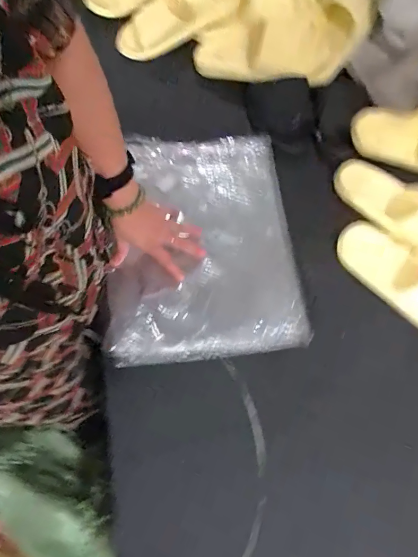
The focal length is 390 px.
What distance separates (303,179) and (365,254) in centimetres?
18.4

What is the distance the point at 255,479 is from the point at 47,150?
0.587 metres

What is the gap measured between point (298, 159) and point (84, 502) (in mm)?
724

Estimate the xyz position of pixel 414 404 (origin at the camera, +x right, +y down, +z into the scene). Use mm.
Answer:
(324, 199, 623)

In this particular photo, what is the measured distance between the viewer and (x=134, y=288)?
2.076 feet

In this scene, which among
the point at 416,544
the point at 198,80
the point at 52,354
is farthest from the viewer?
the point at 198,80

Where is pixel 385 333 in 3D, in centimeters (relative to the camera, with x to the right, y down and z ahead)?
(28.7, 8.9, 64.2)

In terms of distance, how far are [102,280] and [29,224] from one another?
0.239 meters

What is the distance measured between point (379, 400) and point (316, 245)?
0.902 feet

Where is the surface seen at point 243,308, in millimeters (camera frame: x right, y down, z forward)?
(54, 48, 625)

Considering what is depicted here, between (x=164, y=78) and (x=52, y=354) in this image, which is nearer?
(x=52, y=354)

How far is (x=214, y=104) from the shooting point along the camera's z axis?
0.805m

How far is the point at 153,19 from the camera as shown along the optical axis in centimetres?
81.8

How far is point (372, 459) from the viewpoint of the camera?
0.626 metres

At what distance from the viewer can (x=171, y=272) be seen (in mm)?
638

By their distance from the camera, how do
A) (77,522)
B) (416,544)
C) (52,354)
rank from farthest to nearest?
1. (77,522)
2. (416,544)
3. (52,354)

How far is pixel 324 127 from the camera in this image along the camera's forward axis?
731 mm

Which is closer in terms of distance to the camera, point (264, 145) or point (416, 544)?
point (416, 544)

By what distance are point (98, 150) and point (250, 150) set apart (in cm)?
33.2

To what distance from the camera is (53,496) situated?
672 millimetres

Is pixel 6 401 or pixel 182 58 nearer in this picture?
pixel 6 401

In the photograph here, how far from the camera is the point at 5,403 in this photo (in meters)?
0.527

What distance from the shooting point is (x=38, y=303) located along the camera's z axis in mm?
365
